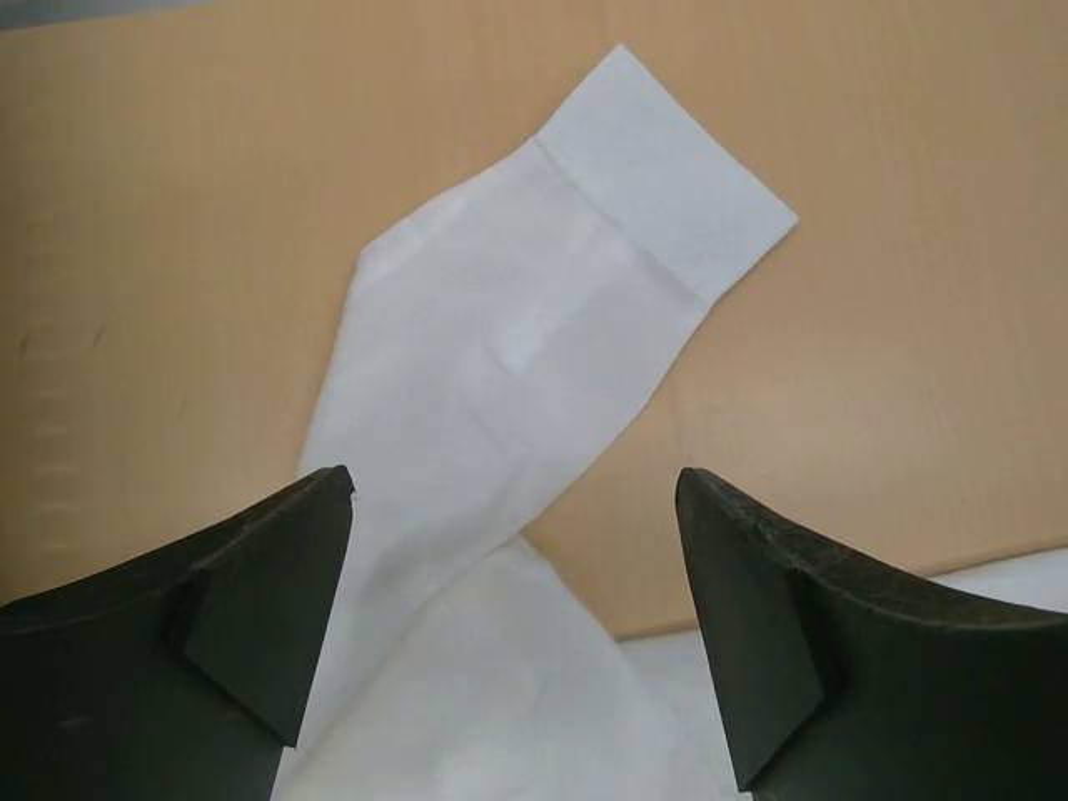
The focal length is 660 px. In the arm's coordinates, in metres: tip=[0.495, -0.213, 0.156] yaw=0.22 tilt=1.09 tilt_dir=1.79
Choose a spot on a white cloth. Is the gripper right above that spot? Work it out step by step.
White cloth: at (518, 317)
Going straight down, the gripper lands at: (526, 508)
Gap right in the picture ≈ -0.003 m
Gap up in the picture ≈ 0.082 m
Picture right, in the arm's axes = (cos(yaw), sin(yaw)) = (cos(0.22), sin(0.22)) = (0.976, 0.218)
Picture up, in the arm's axes = (-sin(yaw), cos(yaw)) = (-0.218, 0.976)
Move = gap right · picture right + gap up · picture up = -0.003 · (0.976, 0.218) + 0.082 · (-0.218, 0.976) = (-0.021, 0.079) m
New position = tip + move = (0.495, -0.213) + (-0.021, 0.079) = (0.474, -0.134) m
Length of the move = √((-0.021)² + 0.079²) = 0.082 m
Lined up (within 0.02 m)? 0.082 ≥ 0.02, so no
